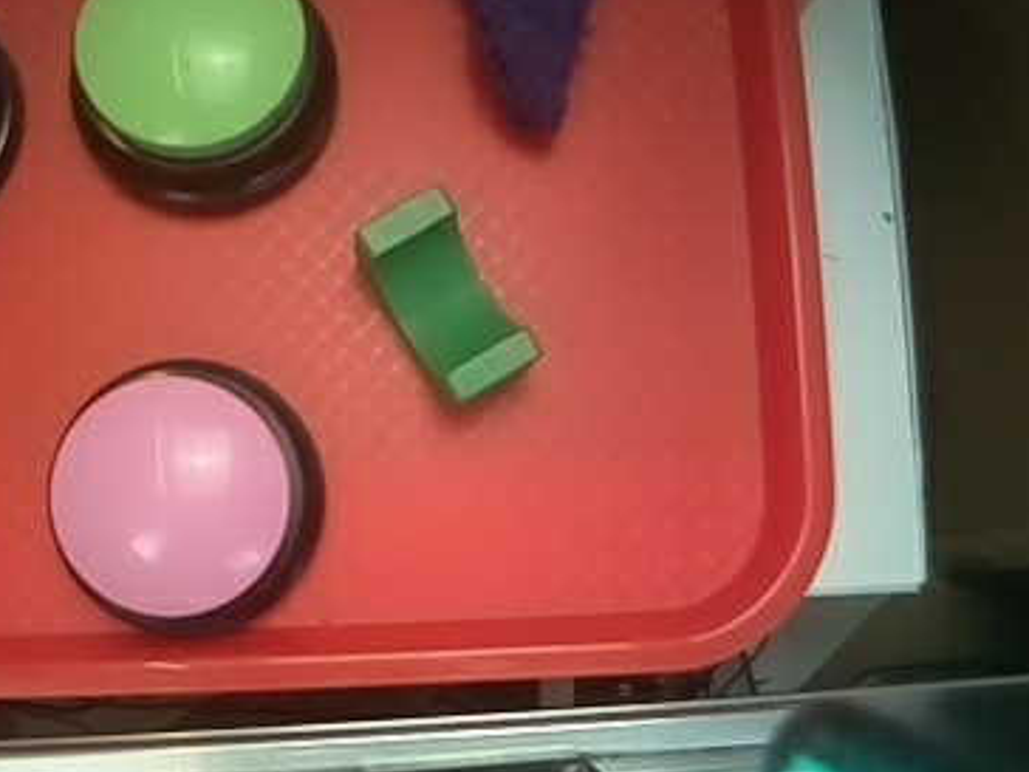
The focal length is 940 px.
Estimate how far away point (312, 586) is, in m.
0.30
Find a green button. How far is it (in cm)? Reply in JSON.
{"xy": [199, 41], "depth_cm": 28.4}
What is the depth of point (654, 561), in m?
0.31
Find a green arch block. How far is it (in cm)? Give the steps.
Pixel: (445, 301)
Opposite edges: (390, 213), (498, 389)
Size in pixels = √((498 - 390)² + (389 - 213)²) = 206 px
Actual size ≈ 6.3 cm
Depth = focal length · actual size / size in pixels = 940 · 6.3 / 206 = 28.7 cm
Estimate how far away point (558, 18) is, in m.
0.29
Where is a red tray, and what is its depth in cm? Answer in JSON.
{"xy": [674, 572], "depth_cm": 31.0}
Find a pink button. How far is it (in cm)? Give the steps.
Pixel: (179, 493)
Opposite edges: (49, 499), (318, 499)
Size in pixels = 318 - 49 = 269 px
Actual size ≈ 8.0 cm
Depth = focal length · actual size / size in pixels = 940 · 8.0 / 269 = 28.0 cm
